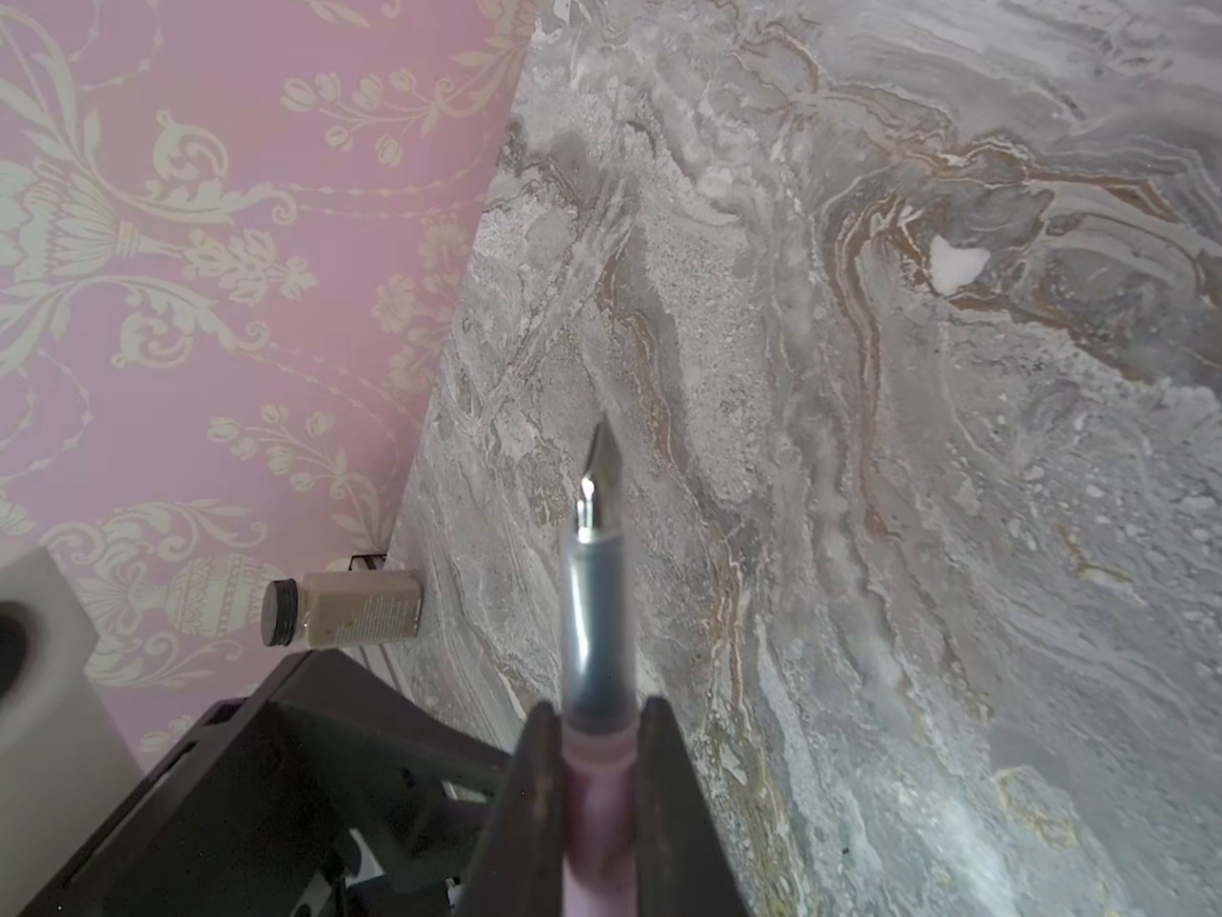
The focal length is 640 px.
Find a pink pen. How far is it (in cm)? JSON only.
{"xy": [598, 705], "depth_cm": 8.7}
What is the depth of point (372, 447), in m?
0.617
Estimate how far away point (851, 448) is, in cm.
24.8
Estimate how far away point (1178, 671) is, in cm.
16.9
